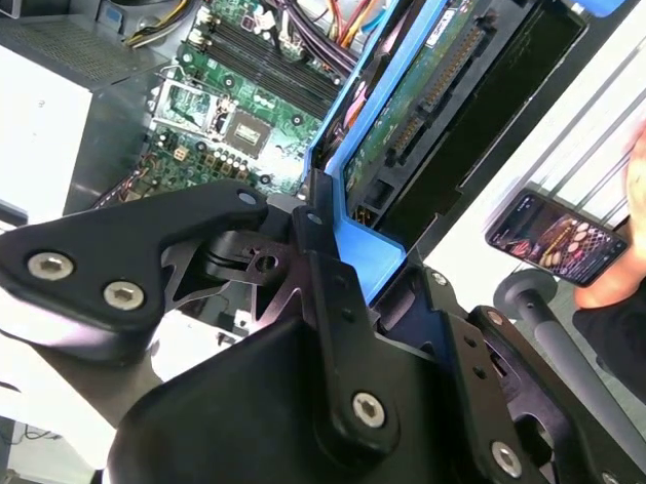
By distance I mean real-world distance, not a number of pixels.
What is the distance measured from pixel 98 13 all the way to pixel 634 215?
1.971ft

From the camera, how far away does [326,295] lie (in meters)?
0.083

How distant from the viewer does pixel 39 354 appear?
2.44 inches

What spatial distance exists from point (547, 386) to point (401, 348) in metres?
0.038

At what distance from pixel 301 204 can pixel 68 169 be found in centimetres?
24.7

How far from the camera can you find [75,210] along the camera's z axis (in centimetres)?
33.8

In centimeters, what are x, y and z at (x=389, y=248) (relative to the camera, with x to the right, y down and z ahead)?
(2.1, 0.2, 13.0)

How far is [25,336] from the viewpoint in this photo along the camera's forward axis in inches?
2.46

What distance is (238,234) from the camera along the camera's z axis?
10.2 cm

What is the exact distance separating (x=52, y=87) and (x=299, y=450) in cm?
29.7

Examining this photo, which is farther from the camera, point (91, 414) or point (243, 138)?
point (243, 138)

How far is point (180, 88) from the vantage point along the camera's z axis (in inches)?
15.50

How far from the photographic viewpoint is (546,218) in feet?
1.527

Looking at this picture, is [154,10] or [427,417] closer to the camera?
[427,417]

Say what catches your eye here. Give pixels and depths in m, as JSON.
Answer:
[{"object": "blue carrier", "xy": [371, 247], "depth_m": 0.130}]

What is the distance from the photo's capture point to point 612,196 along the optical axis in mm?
462

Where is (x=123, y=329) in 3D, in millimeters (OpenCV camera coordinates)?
(-30, 13, 62)

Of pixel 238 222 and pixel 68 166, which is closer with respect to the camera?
pixel 238 222
